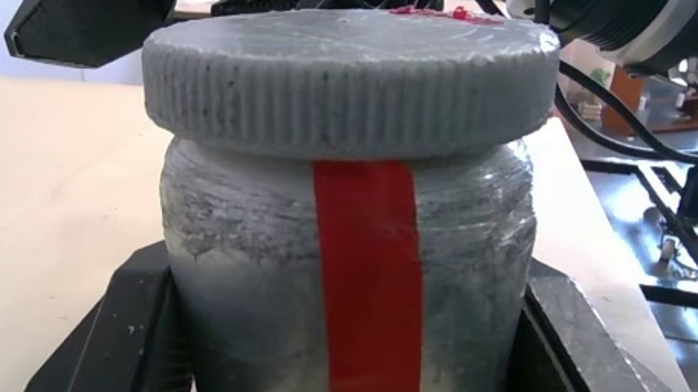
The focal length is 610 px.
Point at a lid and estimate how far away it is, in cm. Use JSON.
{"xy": [350, 80], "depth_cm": 5.6}
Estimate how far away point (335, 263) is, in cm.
6.1
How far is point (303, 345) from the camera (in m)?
0.064
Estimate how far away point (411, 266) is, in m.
0.061
